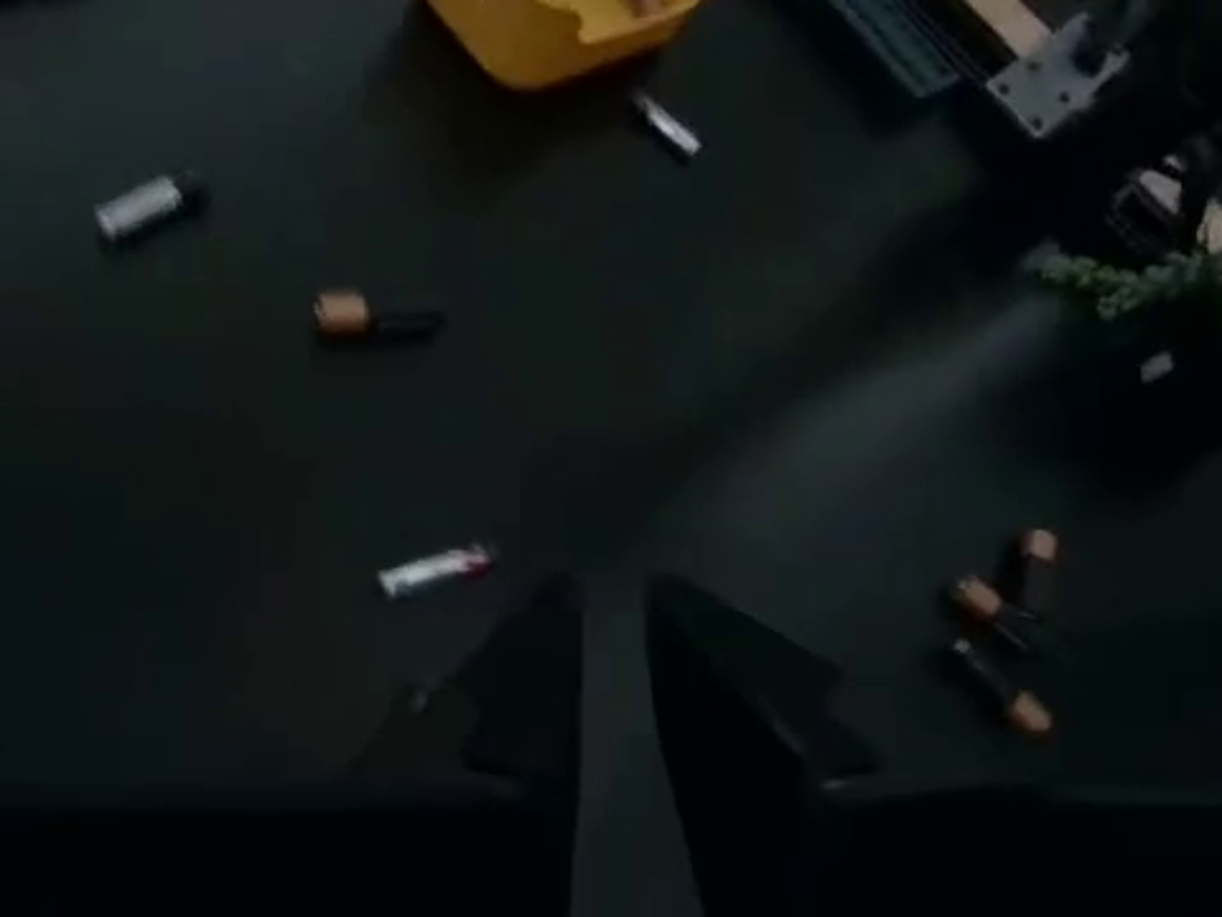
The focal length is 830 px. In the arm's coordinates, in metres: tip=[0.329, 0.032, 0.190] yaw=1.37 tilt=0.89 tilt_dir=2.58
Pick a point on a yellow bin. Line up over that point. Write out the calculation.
Yellow bin: at (538, 39)
Spot straight below the gripper: (338, 768)
Error right in the image ~ 0.047 m
Error up in the image ~ 0.310 m
Image right, in the arm's axes = (cos(yaw), sin(yaw)) = (cos(1.37), sin(1.37)) = (0.199, 0.980)
Image up, in the arm's axes = (-sin(yaw), cos(yaw)) = (-0.980, 0.199)
Move = error right * image right + error up * image up = 0.047 * (0.199, 0.980) + 0.310 * (-0.980, 0.199) = (-0.294, 0.108) m
Goal = tip + move = (0.329, 0.032) + (-0.294, 0.108) = (0.035, 0.140) m
Distance to move = sqrt((-0.294)**2 + 0.108**2) = 0.313 m
Lined up before the move (within 0.02 m)? 0.313 >= 0.02, so no
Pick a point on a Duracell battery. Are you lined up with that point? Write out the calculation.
Duracell battery: at (1024, 711)
Spot straight below the gripper: (338, 768)
Error right in the image ~ 0.289 m
Error up in the image ~ 0.031 m
Image right, in the arm's axes = (cos(yaw), sin(yaw)) = (cos(1.37), sin(1.37)) = (0.199, 0.980)
Image up, in the arm's axes = (-sin(yaw), cos(yaw)) = (-0.980, 0.199)
Move = error right * image right + error up * image up = 0.289 * (0.199, 0.980) + 0.031 * (-0.980, 0.199) = (0.027, 0.289) m
Goal = tip + move = (0.329, 0.032) + (0.027, 0.289) = (0.356, 0.321) m
Distance to move = sqrt(0.027**2 + 0.289**2) = 0.290 m
Lined up (within 0.02 m)? 0.290 >= 0.02, so no
